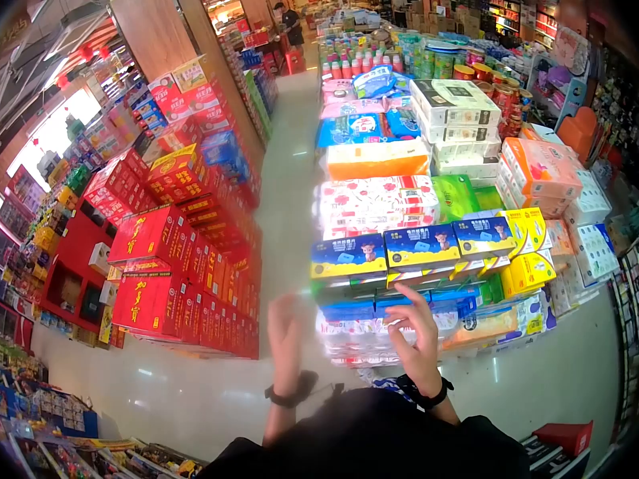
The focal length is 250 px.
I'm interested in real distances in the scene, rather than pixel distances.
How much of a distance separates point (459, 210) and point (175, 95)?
2.045 metres

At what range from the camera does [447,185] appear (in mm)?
953

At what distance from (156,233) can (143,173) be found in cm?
62.8

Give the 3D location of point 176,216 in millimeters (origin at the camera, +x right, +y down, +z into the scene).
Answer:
(-639, -102, 955)

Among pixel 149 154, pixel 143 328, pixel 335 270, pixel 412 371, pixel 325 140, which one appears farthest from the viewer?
pixel 149 154

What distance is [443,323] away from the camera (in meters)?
0.602

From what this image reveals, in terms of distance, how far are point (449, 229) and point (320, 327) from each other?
1.477ft

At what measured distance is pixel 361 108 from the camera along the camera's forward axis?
1345mm

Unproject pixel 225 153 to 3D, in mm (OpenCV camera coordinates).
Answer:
(-736, -682, 1748)

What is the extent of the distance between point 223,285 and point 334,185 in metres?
0.846

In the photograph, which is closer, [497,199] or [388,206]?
[388,206]

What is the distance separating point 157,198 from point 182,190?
0.206 metres

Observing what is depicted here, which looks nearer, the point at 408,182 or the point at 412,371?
the point at 412,371

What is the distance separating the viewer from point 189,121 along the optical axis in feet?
5.273

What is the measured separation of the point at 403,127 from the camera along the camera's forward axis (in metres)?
1.182

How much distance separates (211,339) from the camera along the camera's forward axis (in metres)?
1.048

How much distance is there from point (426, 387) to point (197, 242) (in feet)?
3.782

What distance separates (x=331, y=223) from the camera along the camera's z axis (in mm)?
904

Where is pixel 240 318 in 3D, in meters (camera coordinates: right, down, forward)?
(-0.493, 0.497, 1.424)

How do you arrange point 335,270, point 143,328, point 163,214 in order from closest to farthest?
point 335,270 < point 143,328 < point 163,214

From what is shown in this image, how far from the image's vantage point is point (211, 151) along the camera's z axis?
1705 mm

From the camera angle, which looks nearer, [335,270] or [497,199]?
[335,270]

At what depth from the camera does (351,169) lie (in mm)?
948
